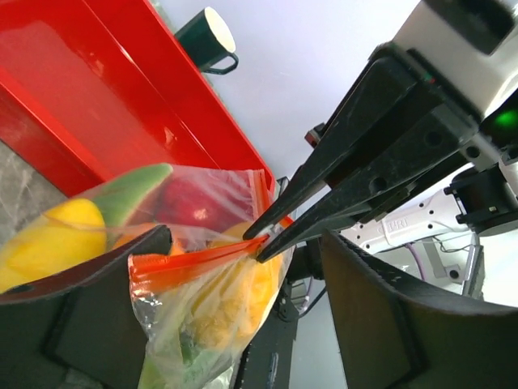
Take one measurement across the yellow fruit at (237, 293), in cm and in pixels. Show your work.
Real size ~ 5.2 cm
Edge pixels: (209, 346), (256, 261)
Size in the image = sqrt((256 - 209)**2 + (346 - 261)**2) = 97 px
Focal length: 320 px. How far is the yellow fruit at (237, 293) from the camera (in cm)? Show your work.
Depth = focal length * real size / size in the image = 320 * 5.2 / 97 = 17.2 cm
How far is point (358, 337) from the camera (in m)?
0.10
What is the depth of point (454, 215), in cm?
46.7
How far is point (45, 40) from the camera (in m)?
0.37
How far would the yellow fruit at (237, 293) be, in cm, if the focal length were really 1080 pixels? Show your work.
Depth = focal length * real size / size in the image = 1080 * 5.2 / 97 = 57.9 cm
